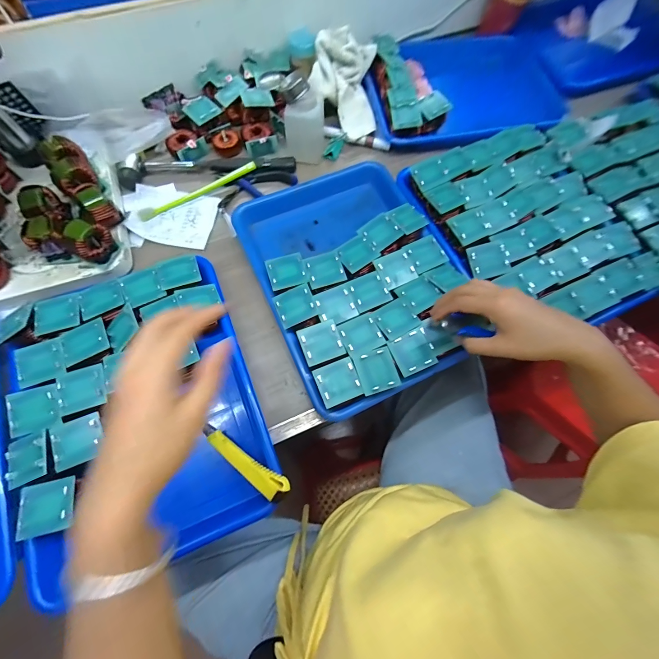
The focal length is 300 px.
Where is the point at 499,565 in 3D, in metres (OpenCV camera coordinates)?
(0.101, 0.140, 0.180)

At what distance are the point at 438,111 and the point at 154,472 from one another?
0.623 metres

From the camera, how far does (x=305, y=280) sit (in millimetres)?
380

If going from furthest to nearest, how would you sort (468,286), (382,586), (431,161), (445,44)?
(445,44), (431,161), (468,286), (382,586)

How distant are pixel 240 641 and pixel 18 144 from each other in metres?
0.745

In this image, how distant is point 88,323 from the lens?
353 mm

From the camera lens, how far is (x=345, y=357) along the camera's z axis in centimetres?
35.0

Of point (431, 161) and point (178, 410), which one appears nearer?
point (178, 410)

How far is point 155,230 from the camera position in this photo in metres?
0.454

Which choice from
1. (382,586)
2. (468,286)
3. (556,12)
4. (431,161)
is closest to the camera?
(382,586)

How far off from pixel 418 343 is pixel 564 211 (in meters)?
0.332

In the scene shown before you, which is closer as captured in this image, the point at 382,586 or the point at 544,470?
the point at 382,586

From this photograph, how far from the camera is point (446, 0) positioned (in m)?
0.679

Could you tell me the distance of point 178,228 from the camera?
458mm

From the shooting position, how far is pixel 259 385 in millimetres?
378

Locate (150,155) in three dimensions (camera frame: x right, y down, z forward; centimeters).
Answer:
(-29.9, -29.1, 50.8)

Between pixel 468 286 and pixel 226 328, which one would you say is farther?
pixel 226 328

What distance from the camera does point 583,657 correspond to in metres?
0.141

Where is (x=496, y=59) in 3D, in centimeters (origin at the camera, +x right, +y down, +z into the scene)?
(39.0, -63.0, 70.9)

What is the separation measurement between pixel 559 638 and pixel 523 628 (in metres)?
0.015

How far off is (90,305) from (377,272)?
0.348 m

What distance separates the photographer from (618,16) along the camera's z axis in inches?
26.93

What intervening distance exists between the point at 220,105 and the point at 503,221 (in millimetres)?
481
